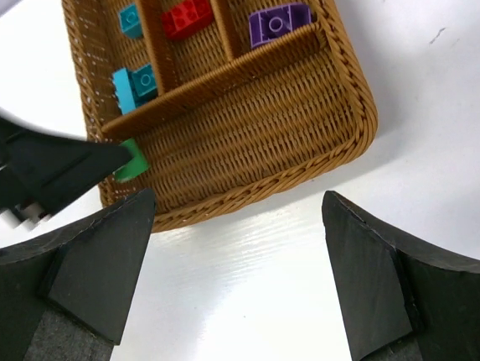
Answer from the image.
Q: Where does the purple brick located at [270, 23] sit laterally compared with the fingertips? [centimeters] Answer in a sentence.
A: Seen from the wrist camera, the purple brick located at [270, 23] is offset from the fingertips by 2.5 cm right.
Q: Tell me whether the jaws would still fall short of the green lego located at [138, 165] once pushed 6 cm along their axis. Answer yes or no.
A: yes
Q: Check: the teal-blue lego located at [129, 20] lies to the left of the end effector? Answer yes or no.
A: yes
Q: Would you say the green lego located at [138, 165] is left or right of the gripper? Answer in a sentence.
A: With the gripper as reference, the green lego located at [138, 165] sits to the left.
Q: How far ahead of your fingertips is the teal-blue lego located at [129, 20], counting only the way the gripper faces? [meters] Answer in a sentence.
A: Depth-wise, along the approach, the teal-blue lego located at [129, 20] lies in front of the fingers by 0.313 m.
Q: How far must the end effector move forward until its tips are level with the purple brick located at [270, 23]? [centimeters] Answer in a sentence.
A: In the gripper's forward direction, the gap from the tips to the purple brick located at [270, 23] measures 22.1 cm.
